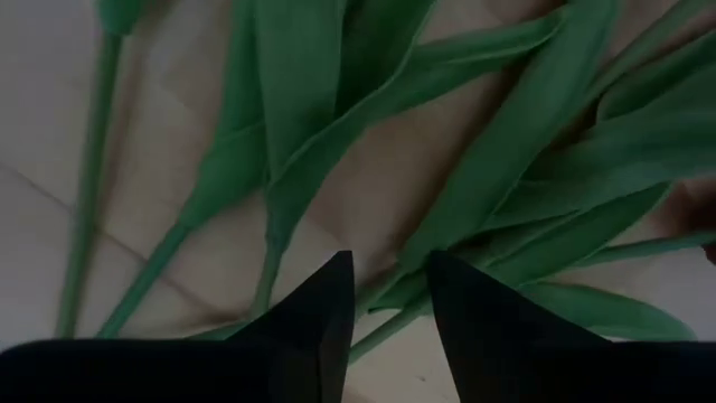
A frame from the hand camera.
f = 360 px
Vertical TCP aim correction toward the thin green stem at (383,328) (wrist cam) ... down
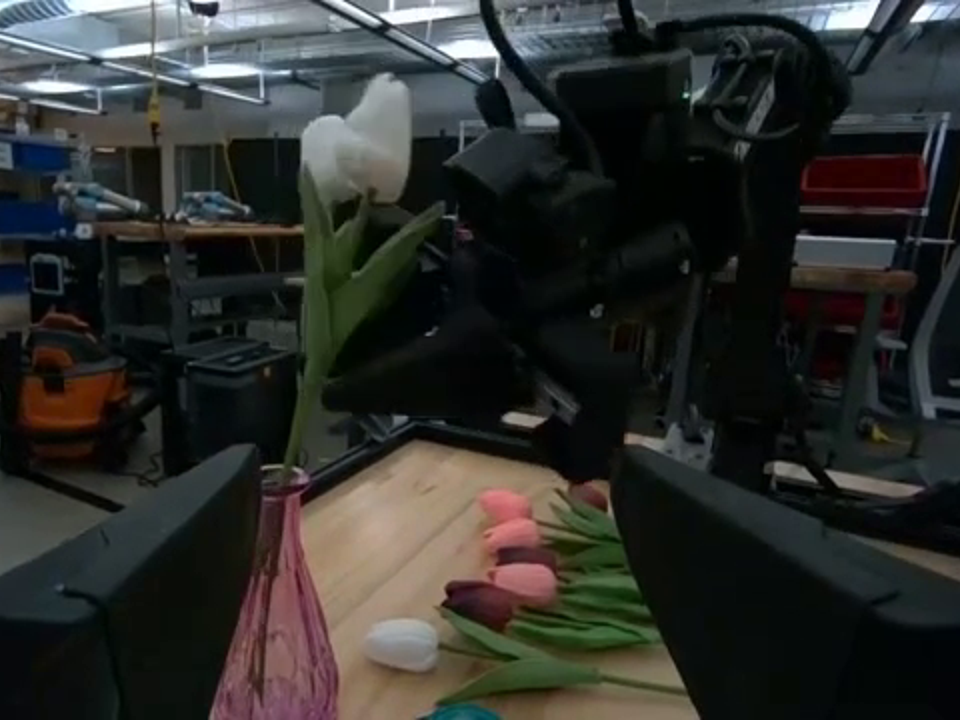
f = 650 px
Vertical TCP aim correction toward the pink vase at (275,609) (wrist cam) ... down
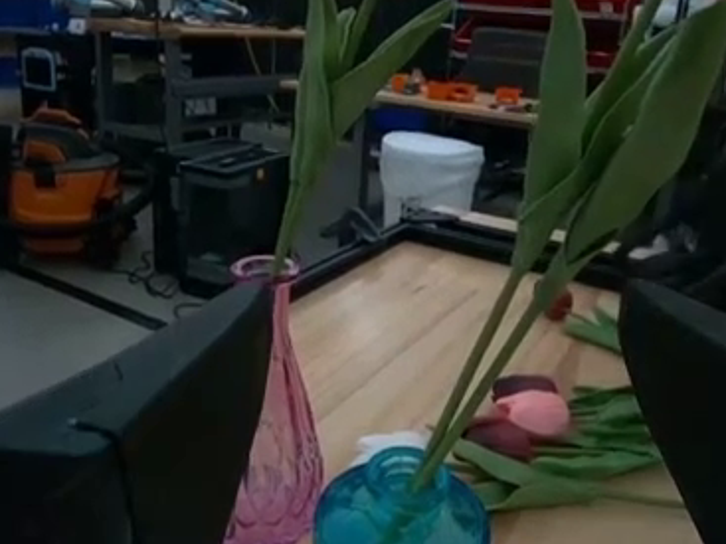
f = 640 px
Vertical TCP aim correction toward the teal vase at (396,509) (wrist cam) ... down
